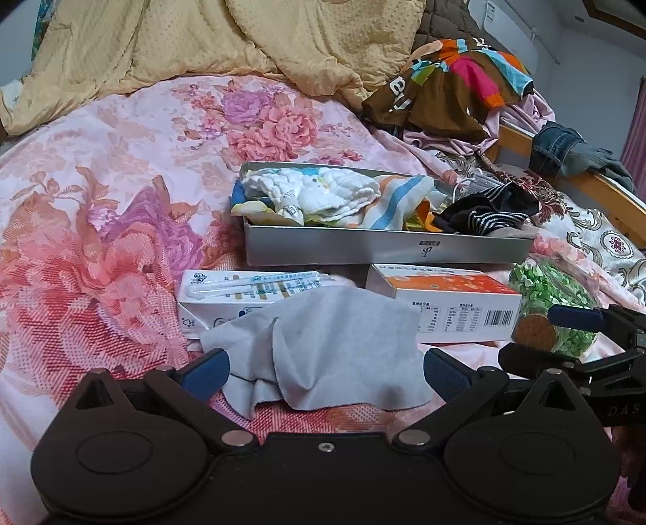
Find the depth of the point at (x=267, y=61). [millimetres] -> 614 mm
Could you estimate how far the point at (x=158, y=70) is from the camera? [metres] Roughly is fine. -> 0.48 m
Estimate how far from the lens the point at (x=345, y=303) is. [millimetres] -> 187 mm
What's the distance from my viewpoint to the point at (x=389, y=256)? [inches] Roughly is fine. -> 11 in
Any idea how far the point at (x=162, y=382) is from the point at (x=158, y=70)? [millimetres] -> 718 mm
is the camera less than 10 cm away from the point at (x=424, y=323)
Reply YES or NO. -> NO
